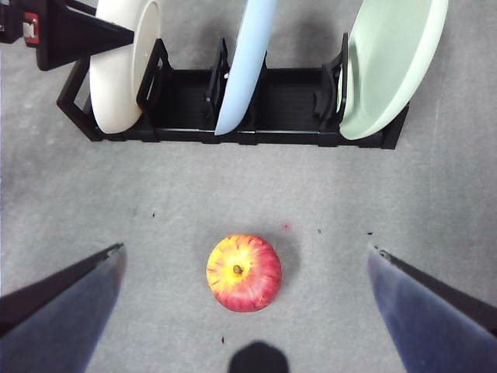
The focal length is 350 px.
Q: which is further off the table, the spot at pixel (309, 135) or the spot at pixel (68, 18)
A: The spot at pixel (68, 18).
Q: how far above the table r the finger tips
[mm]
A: ~241 mm.
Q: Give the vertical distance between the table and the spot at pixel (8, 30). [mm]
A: ~218 mm.
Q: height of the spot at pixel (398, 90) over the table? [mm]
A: ~133 mm.
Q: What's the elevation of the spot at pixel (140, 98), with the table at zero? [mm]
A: ~72 mm.
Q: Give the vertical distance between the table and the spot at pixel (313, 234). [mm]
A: ~0 mm.
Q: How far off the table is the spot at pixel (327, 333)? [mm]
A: ~0 mm.
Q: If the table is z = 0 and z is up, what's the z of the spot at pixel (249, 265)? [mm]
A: ~62 mm.
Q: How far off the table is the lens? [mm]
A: ~370 mm.
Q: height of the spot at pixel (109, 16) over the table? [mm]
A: ~177 mm.
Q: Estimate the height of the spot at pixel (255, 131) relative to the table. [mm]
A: ~21 mm.
